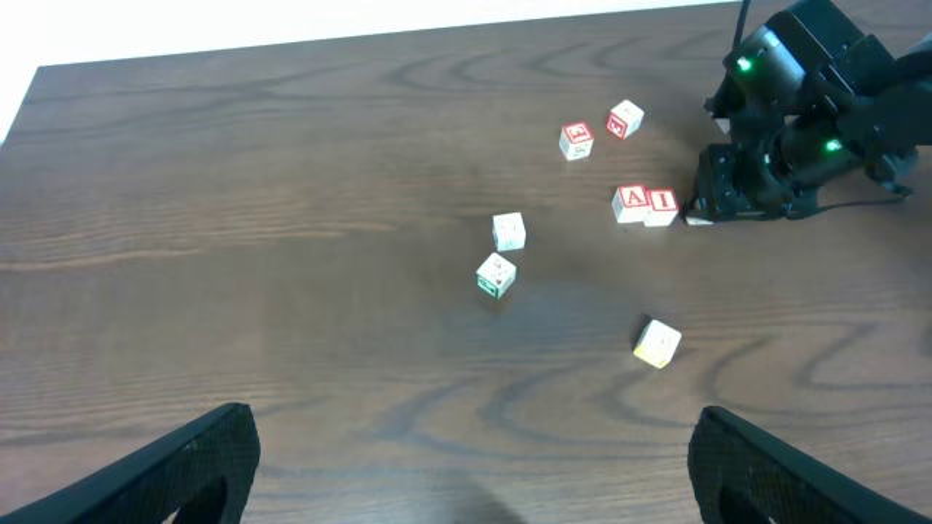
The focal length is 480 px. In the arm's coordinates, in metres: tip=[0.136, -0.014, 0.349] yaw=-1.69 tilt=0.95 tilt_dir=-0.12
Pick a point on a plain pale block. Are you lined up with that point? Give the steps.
Plain pale block: at (510, 233)
Spot straight below the gripper: (467, 497)
Error right in the image: about 0.043 m
Error up in the image: about 0.252 m
Image right, in the arm's axes = (cos(yaw), sin(yaw)) = (cos(-1.69), sin(-1.69)) = (-0.119, -0.993)
Image up, in the arm's axes = (-sin(yaw), cos(yaw)) = (0.993, -0.119)
Move = error right * image right + error up * image up = 0.043 * (-0.119, -0.993) + 0.252 * (0.993, -0.119) = (0.245, -0.073) m
Target = tip + move = (0.136, -0.014) + (0.245, -0.073) = (0.381, -0.087) m
Length of the move = sqrt(0.245^2 + (-0.073)^2) = 0.256 m
Lined up (within 0.02 m)? 0.256 >= 0.02, so no
